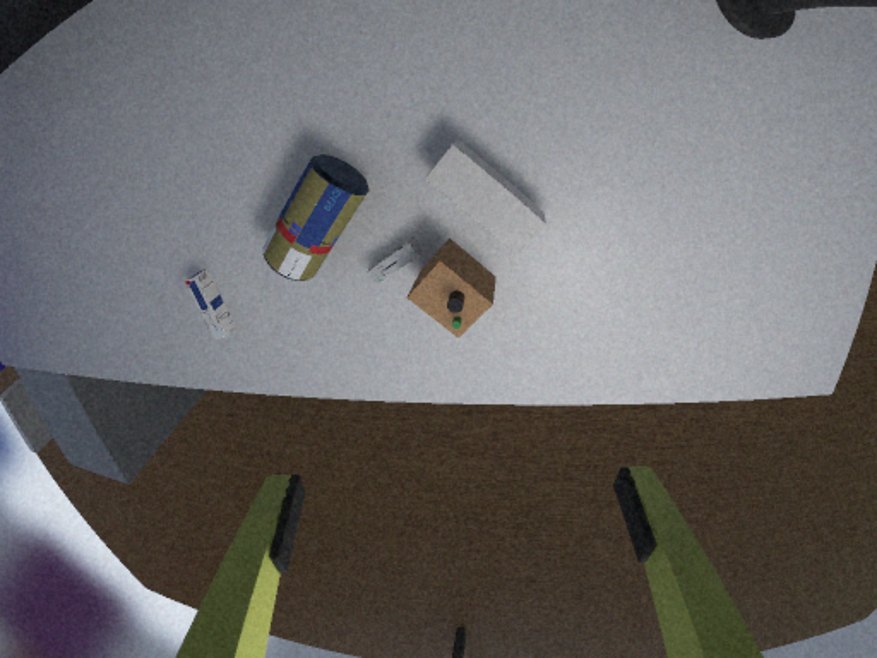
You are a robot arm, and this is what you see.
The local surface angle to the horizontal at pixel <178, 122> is 0°.
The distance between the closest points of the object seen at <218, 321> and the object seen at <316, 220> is 0.128 meters.
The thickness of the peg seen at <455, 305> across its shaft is 0.015 meters.
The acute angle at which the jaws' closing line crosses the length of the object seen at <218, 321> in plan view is 73°.
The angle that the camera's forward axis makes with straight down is 31°.
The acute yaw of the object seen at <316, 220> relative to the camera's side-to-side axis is 54°.
